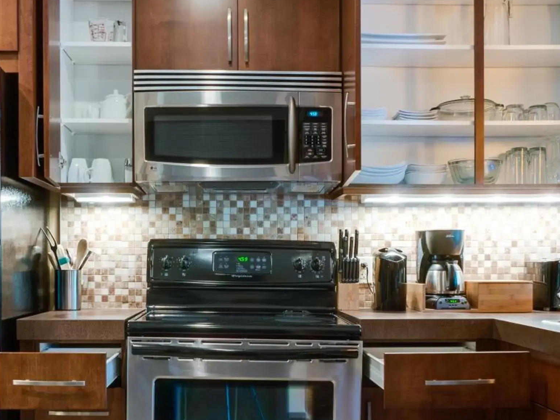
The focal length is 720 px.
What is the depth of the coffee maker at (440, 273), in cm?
269.3
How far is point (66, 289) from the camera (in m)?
2.59
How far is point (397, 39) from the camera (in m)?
2.53
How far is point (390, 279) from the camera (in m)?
2.50
